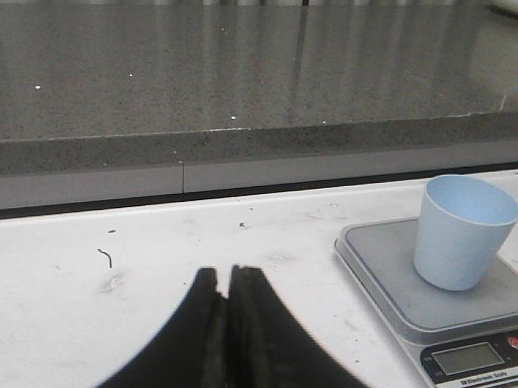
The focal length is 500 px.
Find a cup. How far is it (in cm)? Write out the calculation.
Pixel: (449, 255)
Opposite edges: (431, 282), (483, 179)
Apparent size = √((483 − 431)² + (282 − 179)²) = 115 px
Real size ≈ 10.1 cm
Depth = focal length × real size / apparent size = 500 × 10.1 / 115 = 43.9 cm
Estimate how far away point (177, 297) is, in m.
0.471
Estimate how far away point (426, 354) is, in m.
0.400
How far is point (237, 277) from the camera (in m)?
0.114
